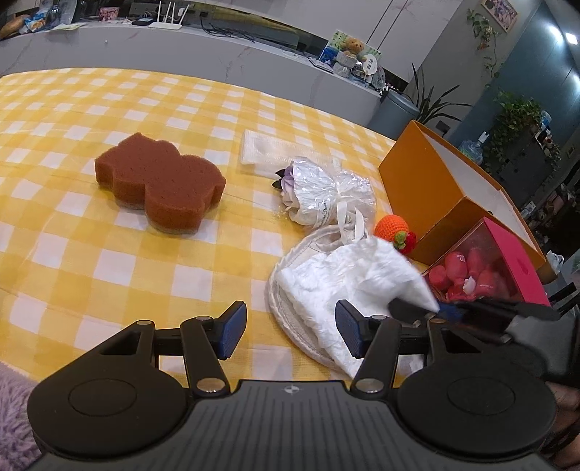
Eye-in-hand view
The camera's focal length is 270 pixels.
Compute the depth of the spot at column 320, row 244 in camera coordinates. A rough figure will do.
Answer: 25 centimeters.
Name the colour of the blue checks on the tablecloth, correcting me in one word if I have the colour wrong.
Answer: Yellow
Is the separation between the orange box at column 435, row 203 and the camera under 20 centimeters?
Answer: No.
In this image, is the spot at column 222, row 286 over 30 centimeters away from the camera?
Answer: No.
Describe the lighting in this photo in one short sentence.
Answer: The tabletop is brightly and fairly evenly lit.
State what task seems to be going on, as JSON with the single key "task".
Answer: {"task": "handling a loose white item on a table with a gripper"}
